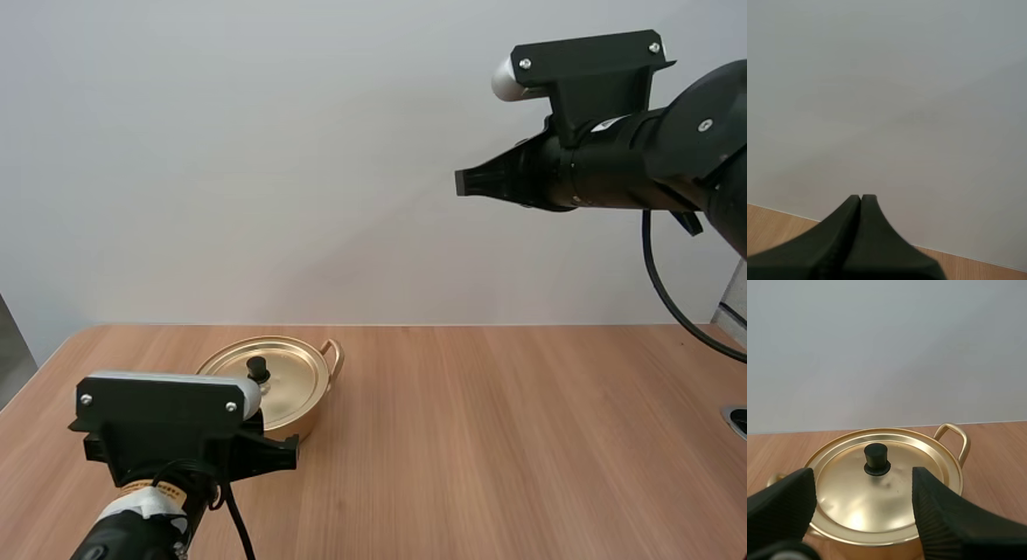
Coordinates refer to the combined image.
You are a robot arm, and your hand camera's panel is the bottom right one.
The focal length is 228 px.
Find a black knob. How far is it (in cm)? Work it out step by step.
Position in the image: (876, 458)
Edge pixels: (877, 442), (877, 476)
Size in the image = 476 − 442 = 34 px
True size ≈ 3.3 cm
Depth = focal length × true size / size in the image = 228 × 3.3 / 34 = 22.1 cm
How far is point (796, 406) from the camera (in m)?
0.417
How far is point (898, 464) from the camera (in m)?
0.244
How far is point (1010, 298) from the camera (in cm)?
34.4
